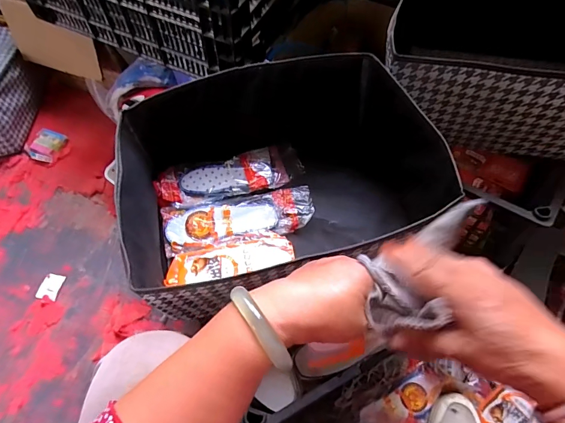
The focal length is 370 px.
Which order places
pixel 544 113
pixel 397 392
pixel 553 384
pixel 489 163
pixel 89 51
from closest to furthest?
pixel 553 384 < pixel 544 113 < pixel 397 392 < pixel 489 163 < pixel 89 51

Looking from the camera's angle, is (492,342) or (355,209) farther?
(355,209)

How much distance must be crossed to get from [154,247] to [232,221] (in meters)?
0.148

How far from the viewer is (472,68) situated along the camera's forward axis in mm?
552

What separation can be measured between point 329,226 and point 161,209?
291 mm

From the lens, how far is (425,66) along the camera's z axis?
1.871ft

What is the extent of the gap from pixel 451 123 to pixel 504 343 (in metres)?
0.490

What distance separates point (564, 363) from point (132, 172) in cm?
50.1

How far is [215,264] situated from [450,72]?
1.551ft

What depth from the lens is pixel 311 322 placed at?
27.2 cm

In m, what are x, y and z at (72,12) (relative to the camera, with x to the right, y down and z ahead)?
(-0.495, -0.468, 0.859)

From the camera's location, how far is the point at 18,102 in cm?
115.5

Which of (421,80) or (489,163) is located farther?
(489,163)

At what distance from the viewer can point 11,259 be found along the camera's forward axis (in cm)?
97.2

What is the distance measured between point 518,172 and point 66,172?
4.012ft

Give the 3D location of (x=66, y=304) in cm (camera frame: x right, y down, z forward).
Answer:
(-52.8, 22.8, 89.5)

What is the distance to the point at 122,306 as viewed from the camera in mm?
863

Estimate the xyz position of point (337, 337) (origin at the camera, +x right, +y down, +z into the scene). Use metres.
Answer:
(0.043, 0.098, 0.283)

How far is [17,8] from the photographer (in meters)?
1.010

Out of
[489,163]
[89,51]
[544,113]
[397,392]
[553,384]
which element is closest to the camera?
[553,384]

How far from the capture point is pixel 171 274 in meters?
0.575

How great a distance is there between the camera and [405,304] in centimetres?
30.0

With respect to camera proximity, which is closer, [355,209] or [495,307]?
[495,307]
